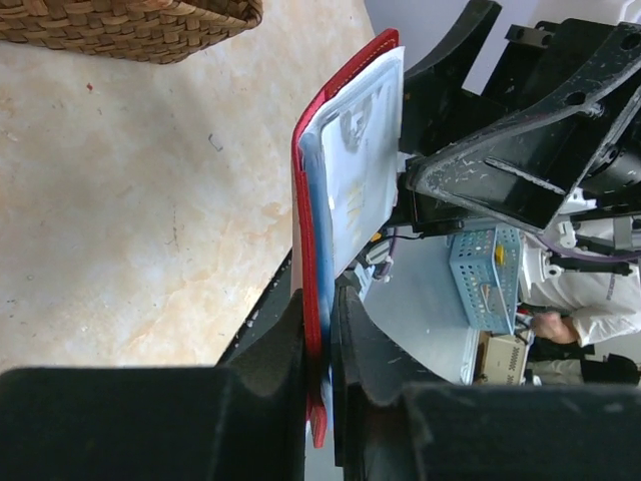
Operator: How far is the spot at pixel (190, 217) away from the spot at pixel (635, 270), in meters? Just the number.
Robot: 1.355
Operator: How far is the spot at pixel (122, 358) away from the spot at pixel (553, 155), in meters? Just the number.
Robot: 0.263
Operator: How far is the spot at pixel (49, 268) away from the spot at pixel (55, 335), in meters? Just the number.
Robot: 0.035
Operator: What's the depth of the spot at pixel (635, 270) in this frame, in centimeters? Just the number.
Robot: 122.0
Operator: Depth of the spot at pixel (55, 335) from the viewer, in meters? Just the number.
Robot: 0.227
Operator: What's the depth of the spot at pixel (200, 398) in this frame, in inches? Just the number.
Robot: 1.4
